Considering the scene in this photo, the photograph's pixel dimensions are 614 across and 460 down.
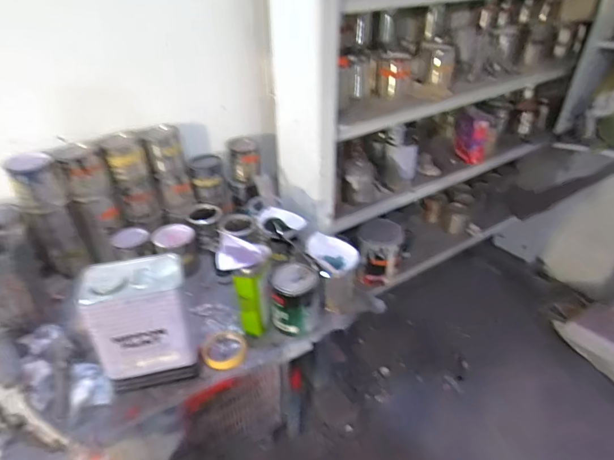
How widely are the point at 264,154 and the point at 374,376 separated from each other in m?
1.10

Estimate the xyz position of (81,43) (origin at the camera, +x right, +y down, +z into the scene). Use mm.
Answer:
(-539, -447, 925)

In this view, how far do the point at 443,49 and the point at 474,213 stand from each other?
802 mm

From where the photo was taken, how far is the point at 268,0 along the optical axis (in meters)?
0.96

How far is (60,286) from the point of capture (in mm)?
1008

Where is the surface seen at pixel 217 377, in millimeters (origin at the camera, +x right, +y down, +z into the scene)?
(-185, 306, 801)

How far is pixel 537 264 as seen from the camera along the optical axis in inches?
81.97

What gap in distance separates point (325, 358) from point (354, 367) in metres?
0.30

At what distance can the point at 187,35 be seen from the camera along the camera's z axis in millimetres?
1010

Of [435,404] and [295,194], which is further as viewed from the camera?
[435,404]

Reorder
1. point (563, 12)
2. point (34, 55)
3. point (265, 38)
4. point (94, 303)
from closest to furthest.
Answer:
point (94, 303), point (34, 55), point (265, 38), point (563, 12)

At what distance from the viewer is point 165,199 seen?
110.1 cm

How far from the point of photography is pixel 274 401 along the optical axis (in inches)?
50.63

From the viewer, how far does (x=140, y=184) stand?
41.63 inches

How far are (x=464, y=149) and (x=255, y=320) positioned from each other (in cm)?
99.1

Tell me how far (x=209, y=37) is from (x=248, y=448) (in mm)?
1289

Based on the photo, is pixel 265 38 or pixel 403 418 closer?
pixel 265 38

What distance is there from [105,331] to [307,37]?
0.73m

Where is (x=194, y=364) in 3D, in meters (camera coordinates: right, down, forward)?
(-0.226, 0.270, 0.776)

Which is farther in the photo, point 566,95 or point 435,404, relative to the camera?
point 435,404

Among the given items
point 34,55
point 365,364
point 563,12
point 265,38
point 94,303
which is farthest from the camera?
point 365,364

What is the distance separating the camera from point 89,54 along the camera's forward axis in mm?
944

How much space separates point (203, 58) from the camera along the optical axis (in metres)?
1.05
